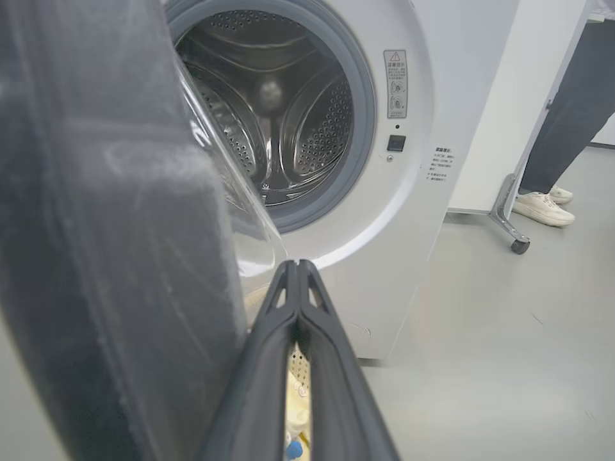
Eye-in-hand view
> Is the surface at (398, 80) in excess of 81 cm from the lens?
No.
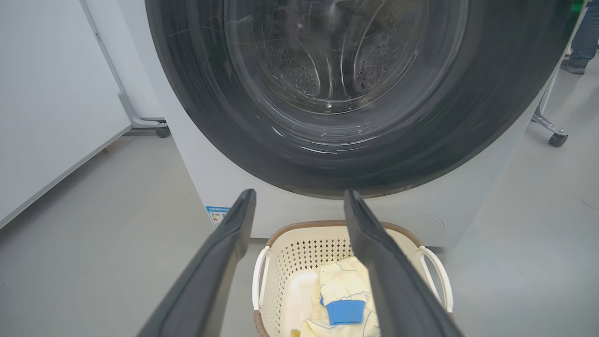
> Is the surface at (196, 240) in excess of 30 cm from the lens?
Yes.
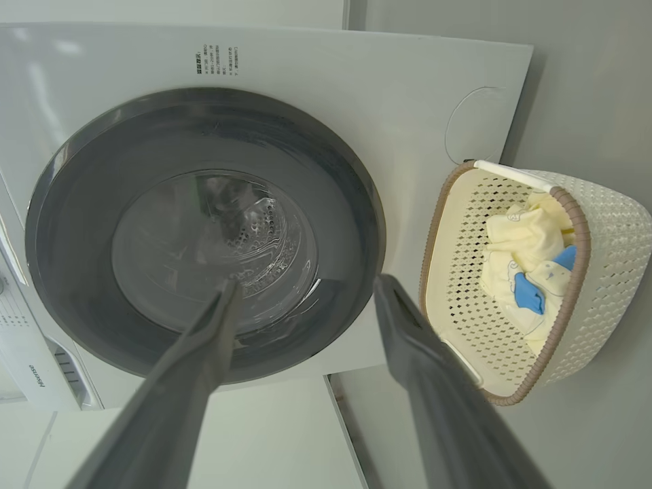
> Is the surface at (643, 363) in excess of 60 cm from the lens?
No.
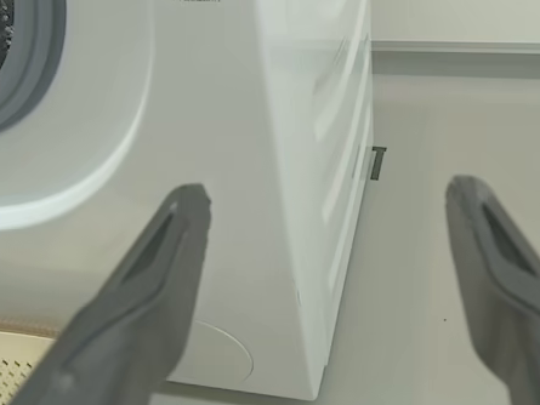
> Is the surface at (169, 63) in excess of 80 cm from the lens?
No.
